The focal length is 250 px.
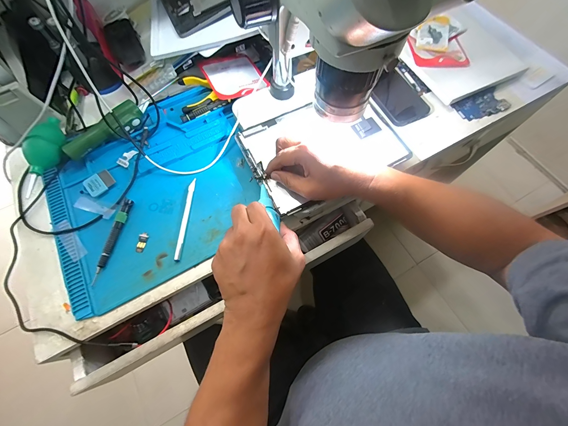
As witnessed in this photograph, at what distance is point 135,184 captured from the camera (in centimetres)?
41.7

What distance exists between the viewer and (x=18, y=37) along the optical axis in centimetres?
46.7

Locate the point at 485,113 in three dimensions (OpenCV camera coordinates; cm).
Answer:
(37.3, -18.4, 46.5)

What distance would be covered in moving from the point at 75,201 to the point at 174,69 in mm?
285

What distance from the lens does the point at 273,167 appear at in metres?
0.361

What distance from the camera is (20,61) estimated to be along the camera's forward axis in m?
0.440

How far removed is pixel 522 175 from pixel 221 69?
154.6 centimetres

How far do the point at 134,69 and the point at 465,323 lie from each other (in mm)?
1341

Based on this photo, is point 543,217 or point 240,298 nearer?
point 240,298

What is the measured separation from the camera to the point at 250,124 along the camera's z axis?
16.84 inches

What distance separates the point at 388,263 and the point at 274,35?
1.012 m

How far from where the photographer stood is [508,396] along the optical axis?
21.1cm

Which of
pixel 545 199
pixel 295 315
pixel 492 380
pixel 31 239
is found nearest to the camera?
pixel 492 380

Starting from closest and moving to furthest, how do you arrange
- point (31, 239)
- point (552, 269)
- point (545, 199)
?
point (552, 269), point (31, 239), point (545, 199)

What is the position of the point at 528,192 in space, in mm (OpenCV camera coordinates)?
(1238, -103, 1271)

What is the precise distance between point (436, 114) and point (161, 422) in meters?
1.346

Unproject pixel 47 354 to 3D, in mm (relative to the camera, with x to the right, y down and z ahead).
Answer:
(-314, 187, 331)

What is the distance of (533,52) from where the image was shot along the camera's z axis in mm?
519

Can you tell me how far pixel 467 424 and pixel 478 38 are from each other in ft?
2.150

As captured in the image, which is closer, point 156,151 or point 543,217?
point 156,151

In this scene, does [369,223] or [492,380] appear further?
[369,223]

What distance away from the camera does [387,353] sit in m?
0.322

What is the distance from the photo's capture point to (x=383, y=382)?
11.40 inches
